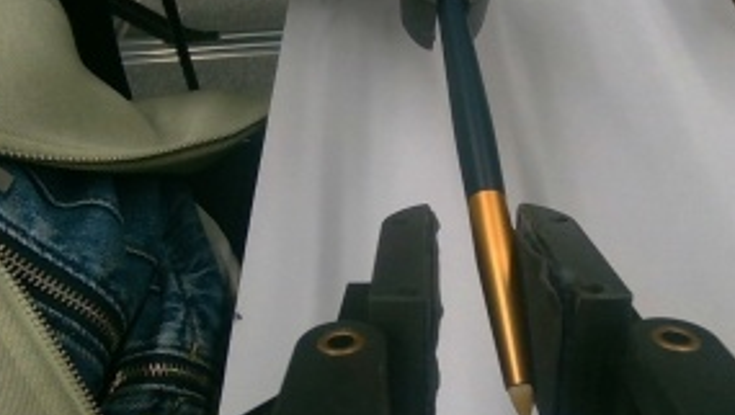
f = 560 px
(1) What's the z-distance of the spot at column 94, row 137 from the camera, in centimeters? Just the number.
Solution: 26.8
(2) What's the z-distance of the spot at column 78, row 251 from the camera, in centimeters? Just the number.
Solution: 22.1
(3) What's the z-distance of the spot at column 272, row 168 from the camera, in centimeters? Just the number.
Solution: 24.2
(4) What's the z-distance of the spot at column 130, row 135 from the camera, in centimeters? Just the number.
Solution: 29.2
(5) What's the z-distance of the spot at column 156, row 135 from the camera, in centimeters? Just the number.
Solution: 31.6
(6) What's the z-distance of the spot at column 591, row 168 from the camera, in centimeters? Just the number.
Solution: 22.0
